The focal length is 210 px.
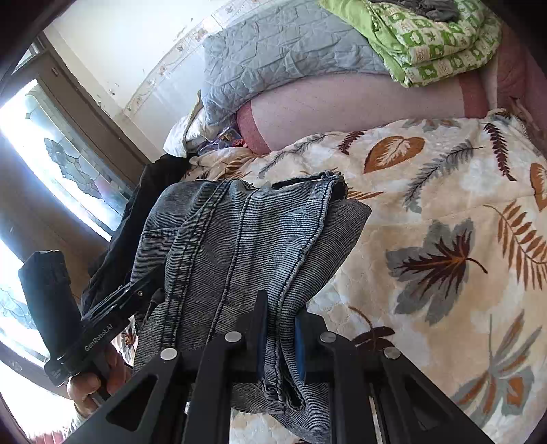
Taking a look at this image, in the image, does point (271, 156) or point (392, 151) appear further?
point (271, 156)

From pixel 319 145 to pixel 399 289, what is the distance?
0.404 metres

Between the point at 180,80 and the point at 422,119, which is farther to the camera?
the point at 180,80

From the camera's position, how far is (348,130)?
0.500 metres

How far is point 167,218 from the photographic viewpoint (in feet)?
0.665

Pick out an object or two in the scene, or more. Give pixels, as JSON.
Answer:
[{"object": "bright window", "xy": [41, 163]}]

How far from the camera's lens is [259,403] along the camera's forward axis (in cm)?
10.5

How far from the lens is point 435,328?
0.174 m

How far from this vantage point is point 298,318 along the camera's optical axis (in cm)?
10.2

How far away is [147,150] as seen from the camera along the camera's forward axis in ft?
3.677

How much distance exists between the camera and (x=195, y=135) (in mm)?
672

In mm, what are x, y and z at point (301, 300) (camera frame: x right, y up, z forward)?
(14, -34, 116)

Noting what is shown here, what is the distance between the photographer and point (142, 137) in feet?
3.475

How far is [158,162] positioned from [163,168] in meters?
0.038

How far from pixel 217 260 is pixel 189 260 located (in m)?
0.025

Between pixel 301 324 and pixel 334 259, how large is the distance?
53 mm

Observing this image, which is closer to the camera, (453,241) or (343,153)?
(453,241)

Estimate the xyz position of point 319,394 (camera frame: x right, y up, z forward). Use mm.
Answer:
(24, -90, 96)
